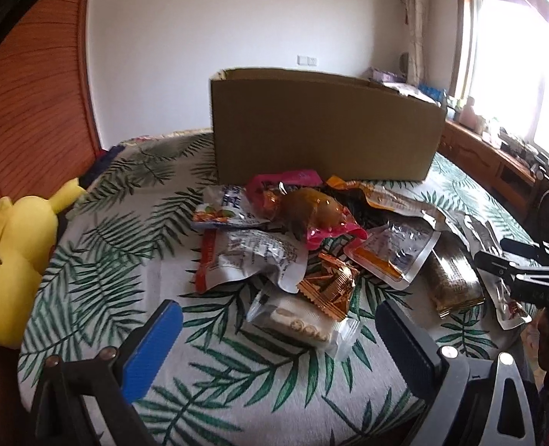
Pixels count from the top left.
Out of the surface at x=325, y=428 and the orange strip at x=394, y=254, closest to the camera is the surface at x=325, y=428.
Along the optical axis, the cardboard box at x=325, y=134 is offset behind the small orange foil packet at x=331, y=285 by 100 millimetres.
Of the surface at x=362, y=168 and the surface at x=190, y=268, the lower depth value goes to the surface at x=190, y=268.
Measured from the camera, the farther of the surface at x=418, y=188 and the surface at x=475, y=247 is the surface at x=418, y=188.
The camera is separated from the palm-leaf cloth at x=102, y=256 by 174 millimetres.
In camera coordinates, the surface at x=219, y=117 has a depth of 209 millimetres.
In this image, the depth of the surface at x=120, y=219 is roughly 214 millimetres.
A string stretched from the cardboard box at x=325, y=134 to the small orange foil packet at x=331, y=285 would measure 169 millimetres.
